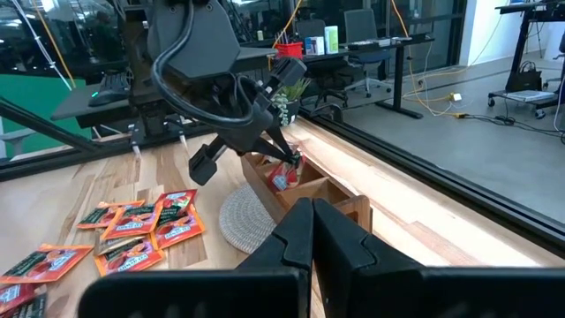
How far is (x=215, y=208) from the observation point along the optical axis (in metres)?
0.42

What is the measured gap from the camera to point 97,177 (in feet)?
1.88

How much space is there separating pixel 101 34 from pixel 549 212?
3765 millimetres

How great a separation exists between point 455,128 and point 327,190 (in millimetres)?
2870

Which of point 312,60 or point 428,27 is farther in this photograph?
point 428,27

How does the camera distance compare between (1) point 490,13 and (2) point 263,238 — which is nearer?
(2) point 263,238

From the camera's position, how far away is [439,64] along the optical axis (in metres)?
5.04

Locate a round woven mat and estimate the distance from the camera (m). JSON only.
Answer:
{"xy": [247, 216], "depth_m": 0.387}

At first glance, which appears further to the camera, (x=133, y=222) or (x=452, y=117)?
(x=452, y=117)

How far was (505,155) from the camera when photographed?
7.197 feet

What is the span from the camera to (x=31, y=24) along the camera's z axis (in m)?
2.52

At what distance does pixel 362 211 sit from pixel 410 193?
15.7 cm

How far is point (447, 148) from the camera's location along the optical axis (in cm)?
239.0

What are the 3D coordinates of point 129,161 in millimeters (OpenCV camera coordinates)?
(-352, 2, 627)

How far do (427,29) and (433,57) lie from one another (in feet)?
1.61

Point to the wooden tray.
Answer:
[304,191]

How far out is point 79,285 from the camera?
1.030 ft

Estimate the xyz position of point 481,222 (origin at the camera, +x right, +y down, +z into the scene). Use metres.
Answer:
(0.229, 0.074, 0.336)

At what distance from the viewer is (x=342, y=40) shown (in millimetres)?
3505
